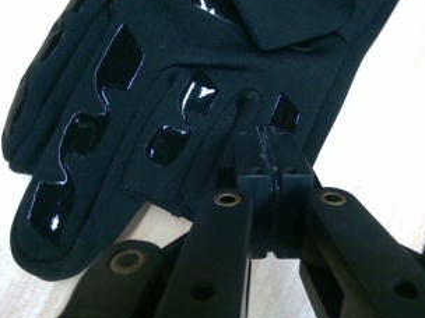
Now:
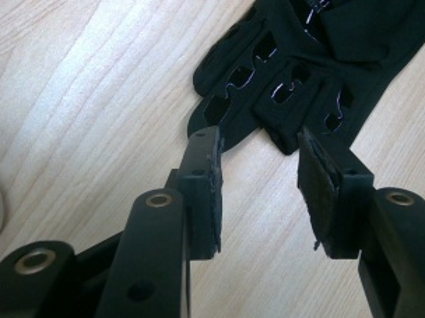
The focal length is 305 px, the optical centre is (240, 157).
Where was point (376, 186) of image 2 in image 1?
hidden
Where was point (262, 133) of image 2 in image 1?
[154, 208]
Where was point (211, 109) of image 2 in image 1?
[42, 208]
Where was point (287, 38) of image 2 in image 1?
[161, 31]
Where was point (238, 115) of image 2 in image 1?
[96, 202]
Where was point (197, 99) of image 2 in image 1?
[28, 177]
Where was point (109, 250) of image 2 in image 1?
on the gripper
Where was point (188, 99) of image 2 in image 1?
[10, 182]
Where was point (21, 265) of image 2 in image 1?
on the gripper
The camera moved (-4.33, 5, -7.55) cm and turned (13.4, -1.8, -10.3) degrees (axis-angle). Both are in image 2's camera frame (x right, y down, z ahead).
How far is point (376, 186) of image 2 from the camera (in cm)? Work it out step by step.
Match in image 1: hidden, so can't triangulate
Estimated depth ≈ 19.0 cm
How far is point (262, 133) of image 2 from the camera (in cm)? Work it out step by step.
Match in image 1: (154, 208)
Lens distortion: small
With the camera's turn undone = (154, 208) rotated by (-13.4, 1.8, 10.3) degrees = (144, 268)
Parallax in y = 268 − 133 = 135 px
Pixels from centre = 268 − 157 = 111 px
Depth = (focal length × move down − pixels from centre × move ahead) / parallax = (305 × 5 − 111 × (-7.55)) / 135 = (1525 − (-838.05)) / 135 = 2363.05 / 135 = 17.5 cm
